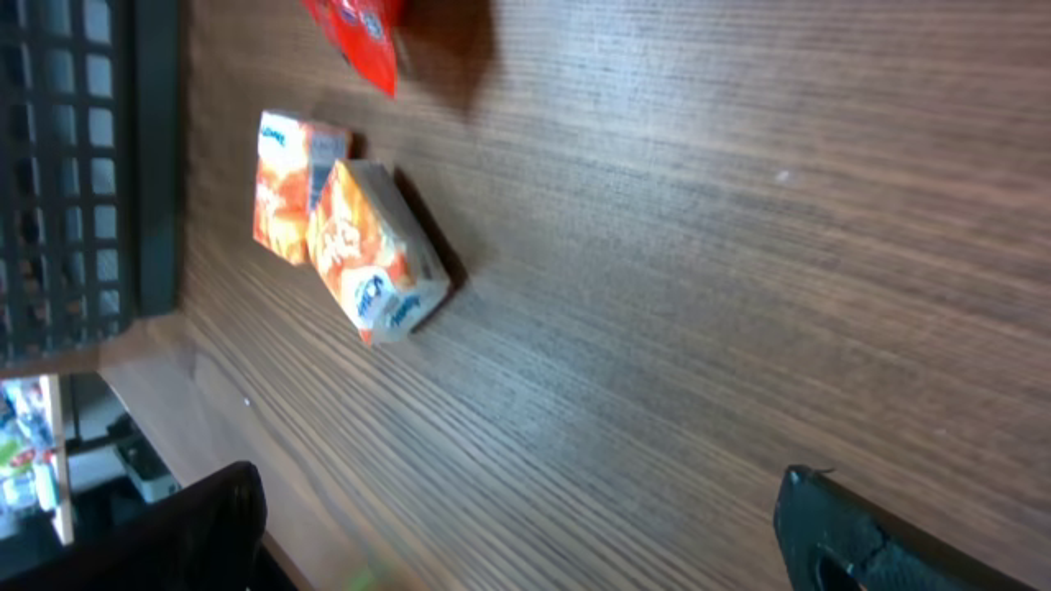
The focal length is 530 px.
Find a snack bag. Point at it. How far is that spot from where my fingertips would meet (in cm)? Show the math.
Where the fingertips would meet: at (519, 490), depth ≈ 9.5 cm
Snack bag: at (373, 256), depth ≈ 22.7 cm
Forward = object depth - fingertip depth = 22.7 - 9.5 = 13.2 cm
Right of the fingertips ≈ -6.2 cm
Down from the fingertips ≈ -5.1 cm
Straight-line distance = √(forward² + right² + down²) = √(13.2² + (-6.2)² + (-5.1)²) = 15.4 cm
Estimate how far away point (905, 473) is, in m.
0.140
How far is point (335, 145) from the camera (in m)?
0.269
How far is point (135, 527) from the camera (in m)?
0.068
